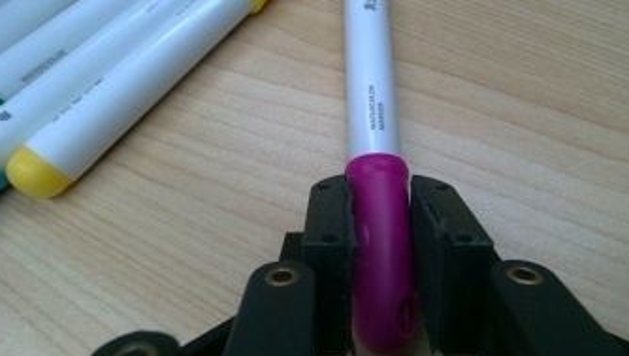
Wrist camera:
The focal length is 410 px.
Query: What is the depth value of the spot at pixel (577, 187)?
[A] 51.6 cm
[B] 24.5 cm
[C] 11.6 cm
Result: [C] 11.6 cm
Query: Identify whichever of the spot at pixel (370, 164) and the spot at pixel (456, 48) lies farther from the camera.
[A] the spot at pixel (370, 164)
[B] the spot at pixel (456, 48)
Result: [B] the spot at pixel (456, 48)
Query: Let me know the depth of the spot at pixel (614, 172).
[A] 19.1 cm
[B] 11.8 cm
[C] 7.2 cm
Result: [B] 11.8 cm
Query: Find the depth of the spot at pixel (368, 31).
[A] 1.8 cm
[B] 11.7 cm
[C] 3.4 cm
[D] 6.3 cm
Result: [B] 11.7 cm
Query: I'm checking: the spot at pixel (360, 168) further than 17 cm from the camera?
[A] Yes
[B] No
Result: [B] No
